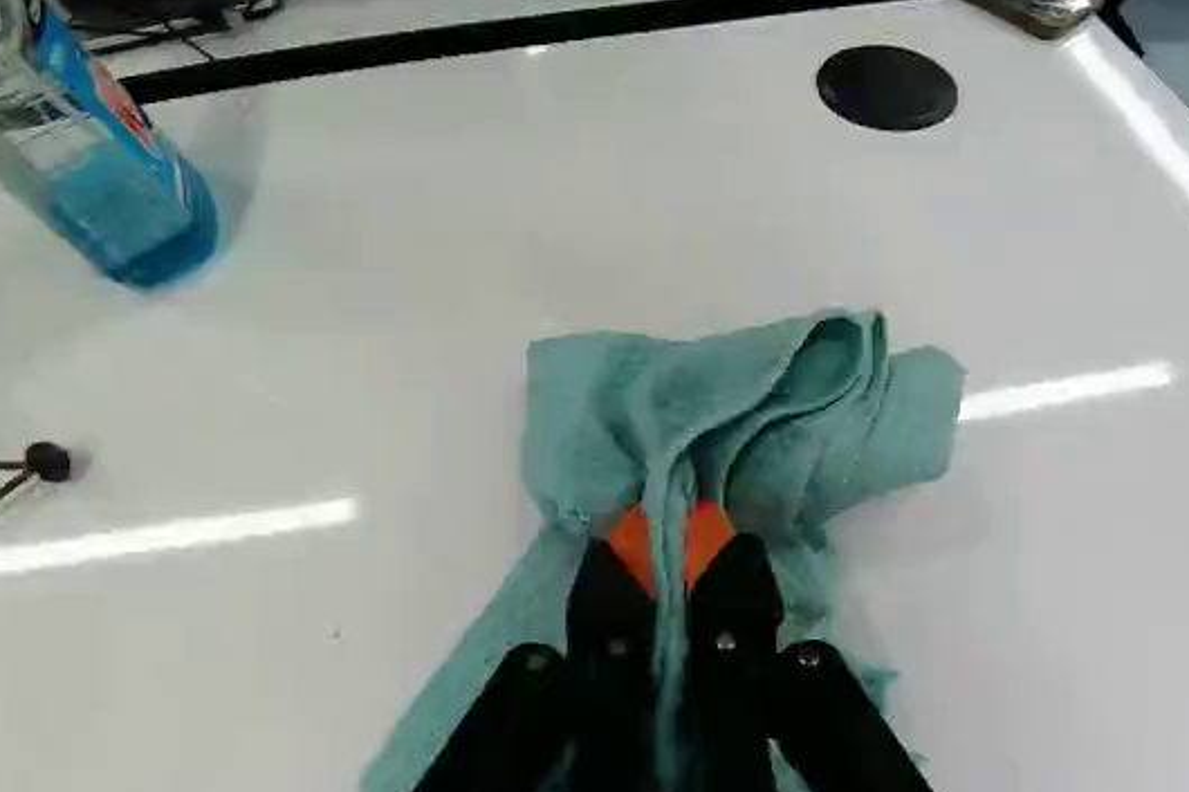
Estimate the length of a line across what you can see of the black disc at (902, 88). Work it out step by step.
Actual span ≈ 9.1 cm
Opposite edges: (817, 88), (956, 88)
Apparent span = 956 − 817 = 139 px
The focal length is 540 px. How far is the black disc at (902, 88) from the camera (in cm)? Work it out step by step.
Distance = focal length × actual span ÷ apparent span = 540 × 9.1 ÷ 139 = 35.4 cm
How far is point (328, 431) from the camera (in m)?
0.240
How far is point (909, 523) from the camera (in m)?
0.220
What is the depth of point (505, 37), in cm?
37.4
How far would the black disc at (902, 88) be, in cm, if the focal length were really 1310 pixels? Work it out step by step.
Distance = focal length × actual span ÷ apparent span = 1310 × 9.1 ÷ 139 = 85.8 cm
